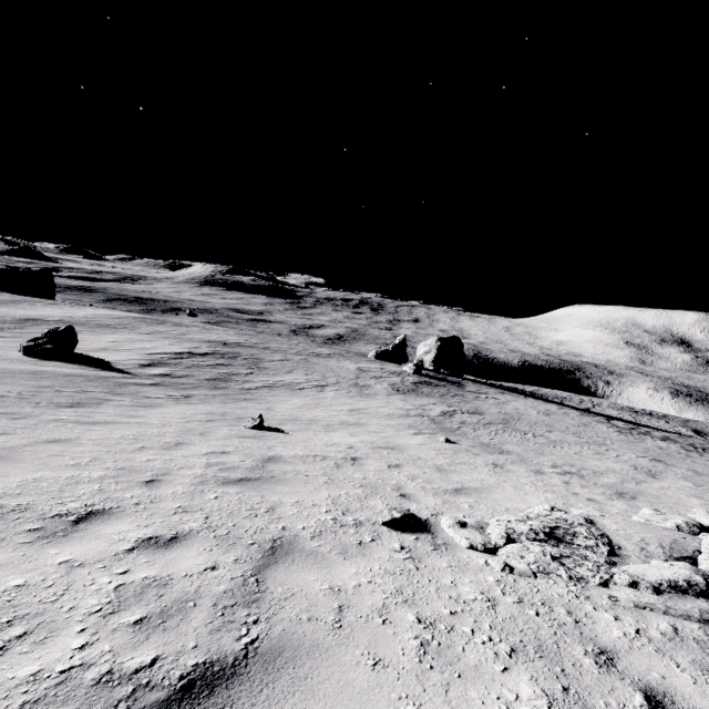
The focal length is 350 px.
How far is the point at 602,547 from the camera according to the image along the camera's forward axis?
4316 mm

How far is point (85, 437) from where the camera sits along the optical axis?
24.7 feet

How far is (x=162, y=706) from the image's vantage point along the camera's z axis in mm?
1848

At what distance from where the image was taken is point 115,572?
9.75ft

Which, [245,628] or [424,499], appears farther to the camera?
[424,499]

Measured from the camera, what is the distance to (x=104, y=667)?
80.2 inches

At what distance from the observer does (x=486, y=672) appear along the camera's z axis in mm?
2352

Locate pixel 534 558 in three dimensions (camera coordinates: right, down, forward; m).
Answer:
(2.02, 2.30, 3.98)

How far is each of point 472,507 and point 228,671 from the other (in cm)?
481

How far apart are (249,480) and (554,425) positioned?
21240 mm

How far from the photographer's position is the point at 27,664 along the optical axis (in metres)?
1.99

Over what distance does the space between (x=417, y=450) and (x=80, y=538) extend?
29.6ft

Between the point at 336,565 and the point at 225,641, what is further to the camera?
the point at 336,565

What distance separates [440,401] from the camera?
25859 millimetres

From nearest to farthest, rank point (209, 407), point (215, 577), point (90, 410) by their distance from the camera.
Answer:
1. point (215, 577)
2. point (90, 410)
3. point (209, 407)

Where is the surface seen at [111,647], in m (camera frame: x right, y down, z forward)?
(-1.50, 1.80, 2.18)

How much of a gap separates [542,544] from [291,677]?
11.1 ft

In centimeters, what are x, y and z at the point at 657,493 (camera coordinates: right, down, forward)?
(735, 337, 860)

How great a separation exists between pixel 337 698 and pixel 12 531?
3503mm

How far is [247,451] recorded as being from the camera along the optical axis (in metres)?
8.28

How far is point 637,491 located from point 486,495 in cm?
471

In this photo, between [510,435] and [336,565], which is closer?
[336,565]

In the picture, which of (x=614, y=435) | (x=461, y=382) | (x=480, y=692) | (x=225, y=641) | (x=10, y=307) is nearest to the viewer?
(x=480, y=692)
